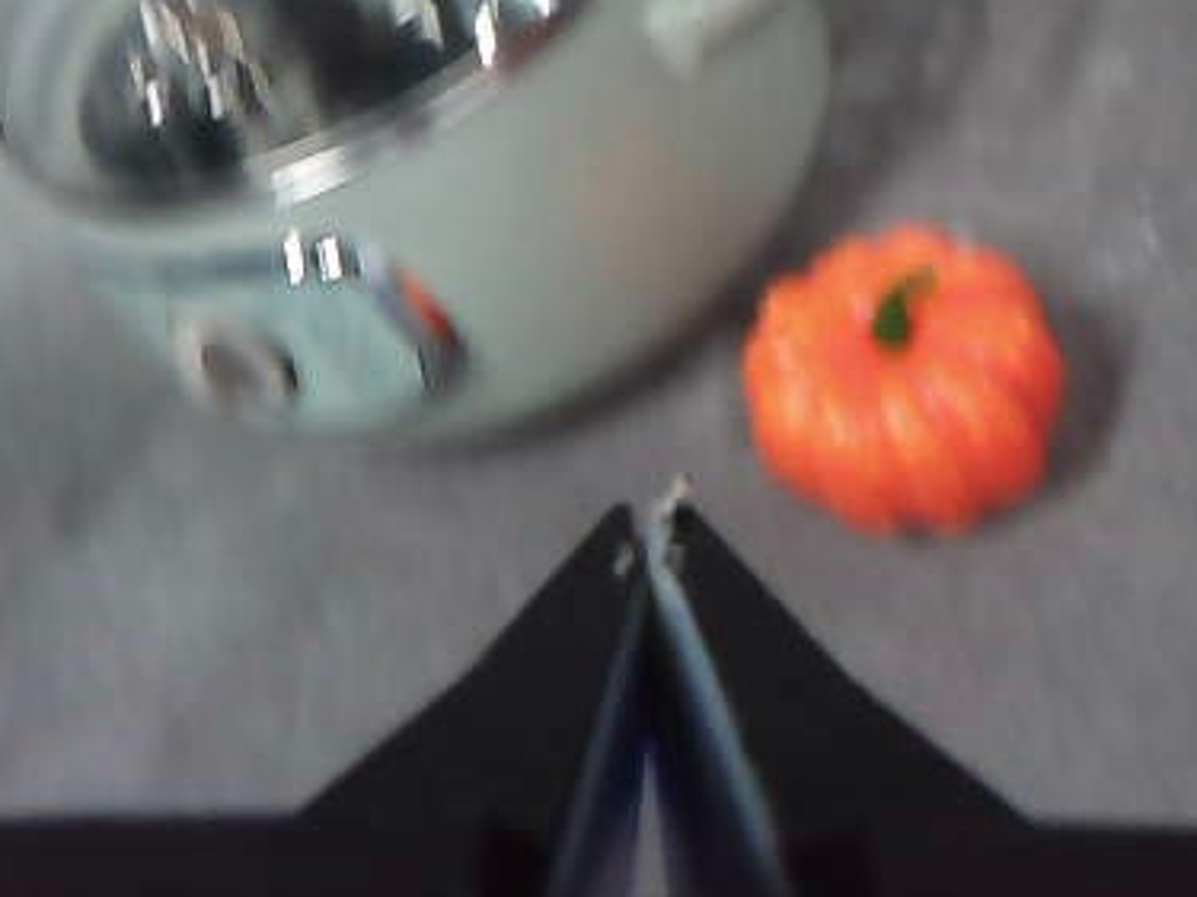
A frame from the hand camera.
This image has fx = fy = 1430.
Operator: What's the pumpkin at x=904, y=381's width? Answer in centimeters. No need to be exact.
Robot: 8
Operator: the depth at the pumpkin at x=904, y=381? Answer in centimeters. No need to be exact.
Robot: 35
